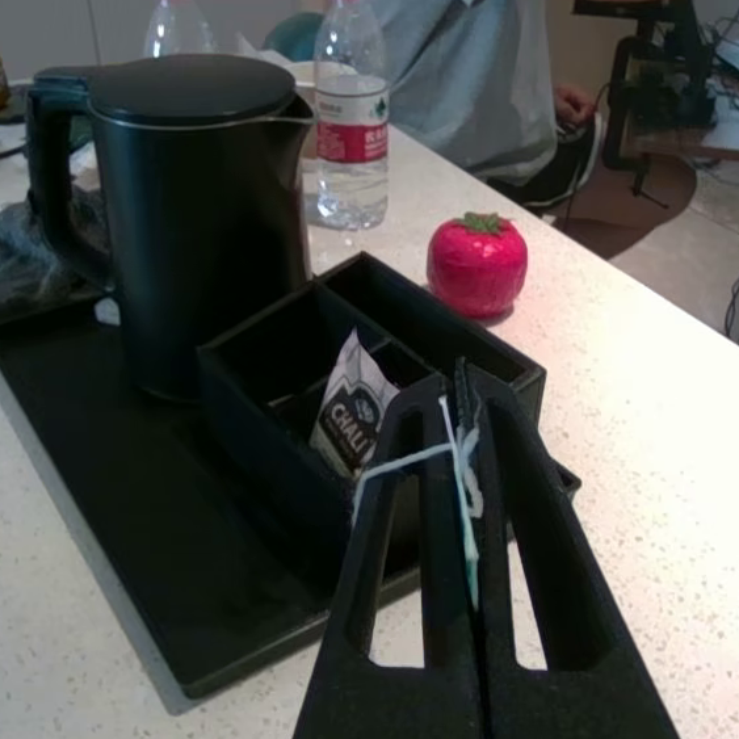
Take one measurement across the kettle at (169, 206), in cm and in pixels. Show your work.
Physical size ≈ 20.7 cm
Opposite edges: (169, 57), (169, 398)
Size in the image = 398 - 57 = 341 px
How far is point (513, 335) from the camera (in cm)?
62.4
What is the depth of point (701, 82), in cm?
114.4
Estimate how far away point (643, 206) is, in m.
1.43
